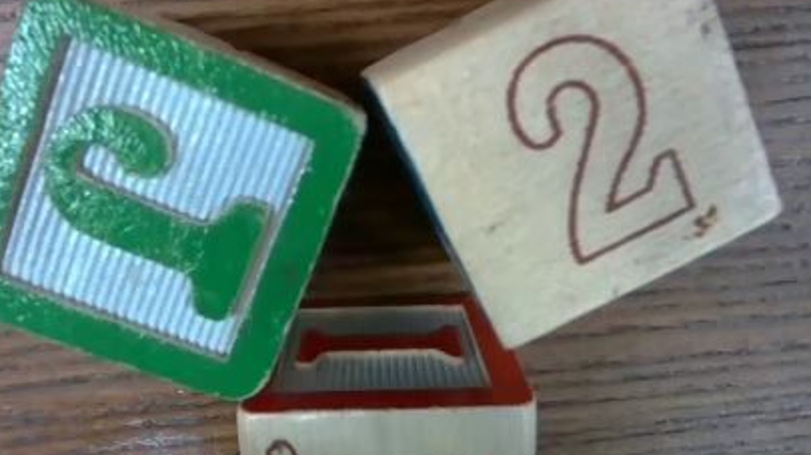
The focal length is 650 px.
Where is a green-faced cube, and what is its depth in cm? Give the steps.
Position in the image: (171, 153)
Edge pixels: (94, 351), (205, 37)
Apparent size = √((205 − 94)² + (351 − 37)²) = 333 px
Real size ≈ 3.0 cm
Distance from the camera = focal length × real size ÷ apparent size = 650 × 3.0 ÷ 333 = 5.9 cm
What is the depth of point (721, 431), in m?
0.102
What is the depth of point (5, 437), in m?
0.094
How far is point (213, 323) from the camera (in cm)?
6.0
